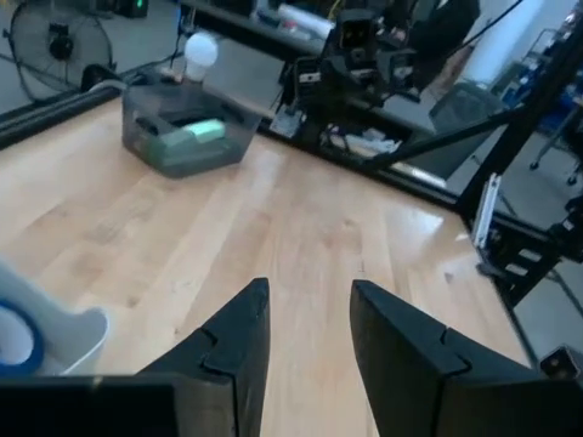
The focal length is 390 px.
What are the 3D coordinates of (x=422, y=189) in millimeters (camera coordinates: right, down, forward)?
(274, -60, 843)

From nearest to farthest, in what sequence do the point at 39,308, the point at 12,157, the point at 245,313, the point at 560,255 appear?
the point at 245,313, the point at 39,308, the point at 12,157, the point at 560,255

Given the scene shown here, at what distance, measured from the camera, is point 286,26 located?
3.839 ft

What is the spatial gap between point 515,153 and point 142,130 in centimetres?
67.0

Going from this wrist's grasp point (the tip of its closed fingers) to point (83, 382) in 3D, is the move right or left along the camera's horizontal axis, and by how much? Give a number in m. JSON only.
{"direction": "left", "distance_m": 0.024}

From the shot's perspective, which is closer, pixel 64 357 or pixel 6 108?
pixel 64 357

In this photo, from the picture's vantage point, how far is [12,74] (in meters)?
2.42

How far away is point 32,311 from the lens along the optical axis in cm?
27.9

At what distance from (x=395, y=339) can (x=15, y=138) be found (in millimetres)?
570

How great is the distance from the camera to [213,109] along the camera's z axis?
0.67 meters

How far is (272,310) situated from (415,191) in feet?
1.72

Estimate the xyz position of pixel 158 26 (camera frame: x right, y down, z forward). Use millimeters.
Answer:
(-1520, -2197, 4412)

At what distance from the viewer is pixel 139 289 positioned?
0.38 meters

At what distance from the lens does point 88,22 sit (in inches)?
86.47

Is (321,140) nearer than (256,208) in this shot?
No

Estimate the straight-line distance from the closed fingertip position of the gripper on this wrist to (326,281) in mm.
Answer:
392

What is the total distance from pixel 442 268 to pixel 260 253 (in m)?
0.31

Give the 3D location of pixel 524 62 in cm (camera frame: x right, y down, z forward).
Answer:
(259.6, -174.6, 451.4)

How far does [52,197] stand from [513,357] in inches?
23.41

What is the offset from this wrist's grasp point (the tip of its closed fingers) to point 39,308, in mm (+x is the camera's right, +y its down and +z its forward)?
(-188, 46, 165)

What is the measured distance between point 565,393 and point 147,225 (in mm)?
463

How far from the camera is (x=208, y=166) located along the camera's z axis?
60.8cm

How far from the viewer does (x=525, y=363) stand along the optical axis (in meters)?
0.51

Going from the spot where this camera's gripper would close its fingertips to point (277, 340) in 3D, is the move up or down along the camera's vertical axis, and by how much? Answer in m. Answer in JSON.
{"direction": "down", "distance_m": 0.101}

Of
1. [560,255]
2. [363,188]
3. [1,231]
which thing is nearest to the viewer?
[1,231]

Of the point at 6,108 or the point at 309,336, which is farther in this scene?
the point at 6,108

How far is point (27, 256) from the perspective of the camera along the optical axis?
1.170 ft
